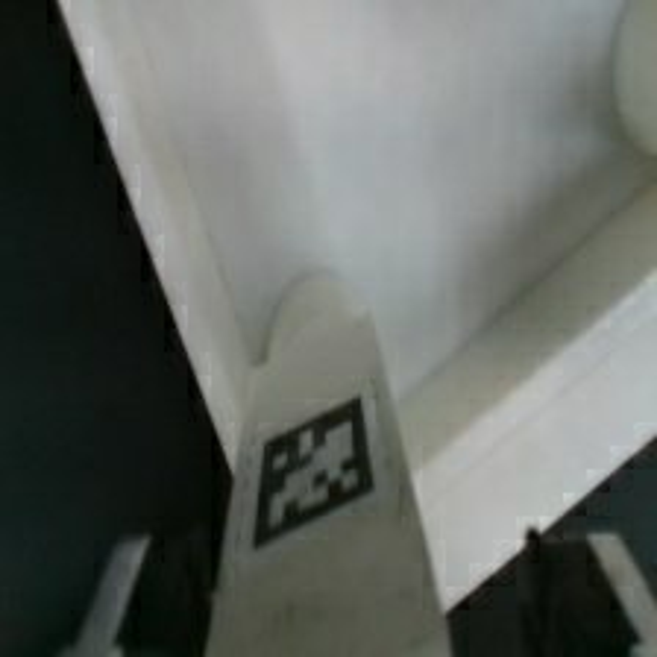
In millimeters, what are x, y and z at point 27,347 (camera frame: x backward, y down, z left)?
(-142, 4, 93)

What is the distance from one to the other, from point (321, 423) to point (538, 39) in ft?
0.31

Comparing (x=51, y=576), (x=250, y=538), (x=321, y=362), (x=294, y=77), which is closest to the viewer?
(x=250, y=538)

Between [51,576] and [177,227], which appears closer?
[177,227]

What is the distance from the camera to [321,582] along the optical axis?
0.236ft

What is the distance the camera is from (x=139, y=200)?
0.11m

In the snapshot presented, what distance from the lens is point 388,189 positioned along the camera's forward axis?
14.0cm

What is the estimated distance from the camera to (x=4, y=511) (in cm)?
15.1

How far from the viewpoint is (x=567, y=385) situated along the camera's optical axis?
12.6 cm

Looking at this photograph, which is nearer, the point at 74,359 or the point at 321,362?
the point at 321,362

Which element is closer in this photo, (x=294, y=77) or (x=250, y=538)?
(x=250, y=538)

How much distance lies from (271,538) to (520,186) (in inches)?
4.03

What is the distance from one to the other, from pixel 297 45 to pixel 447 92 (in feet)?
0.14

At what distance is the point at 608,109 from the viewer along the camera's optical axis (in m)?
0.14

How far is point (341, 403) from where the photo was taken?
0.318ft

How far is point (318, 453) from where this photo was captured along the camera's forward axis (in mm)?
90

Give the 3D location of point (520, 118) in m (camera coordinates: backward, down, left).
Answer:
(-0.139, -0.034, -0.056)

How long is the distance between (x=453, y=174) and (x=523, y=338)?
0.112 feet

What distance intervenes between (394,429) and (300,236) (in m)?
0.06

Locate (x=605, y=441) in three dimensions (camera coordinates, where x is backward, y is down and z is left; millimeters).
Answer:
(-129, 19, -76)

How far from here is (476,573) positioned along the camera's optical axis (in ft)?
0.44

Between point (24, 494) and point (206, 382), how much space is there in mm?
78

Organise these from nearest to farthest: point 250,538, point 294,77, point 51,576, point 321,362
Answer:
point 250,538
point 321,362
point 294,77
point 51,576
